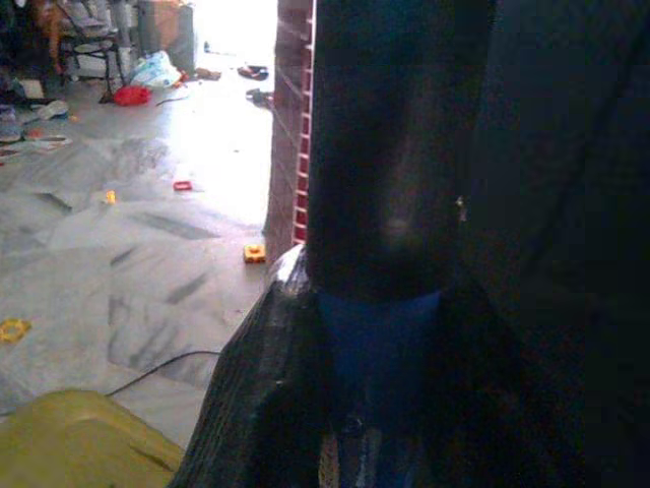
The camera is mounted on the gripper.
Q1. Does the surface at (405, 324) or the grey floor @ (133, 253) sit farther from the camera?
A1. Farther: the grey floor @ (133, 253)

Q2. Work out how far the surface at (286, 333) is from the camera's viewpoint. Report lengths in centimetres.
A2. 6.1 centimetres or so.

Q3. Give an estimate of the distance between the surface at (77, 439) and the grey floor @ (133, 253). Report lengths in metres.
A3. The distance is about 0.674 metres.

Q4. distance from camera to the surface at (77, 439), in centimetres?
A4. That's 39.7 centimetres.

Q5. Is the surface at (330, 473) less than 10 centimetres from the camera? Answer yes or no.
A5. Yes.

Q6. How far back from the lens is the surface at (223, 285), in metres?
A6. 0.952 metres or so.

